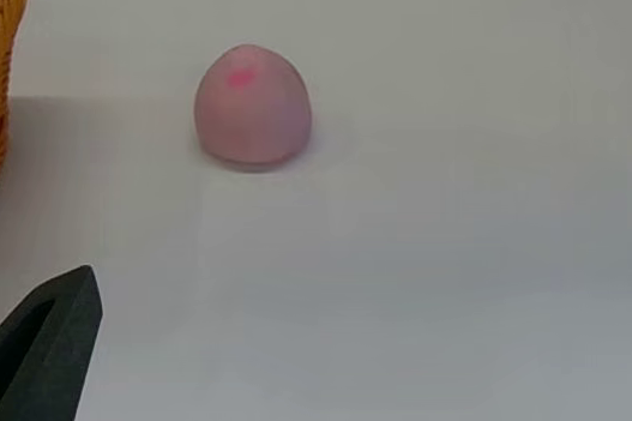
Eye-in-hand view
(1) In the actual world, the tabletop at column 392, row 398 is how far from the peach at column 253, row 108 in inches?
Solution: Approx. 6.6 in
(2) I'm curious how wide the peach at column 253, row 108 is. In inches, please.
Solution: Approx. 2.4 in
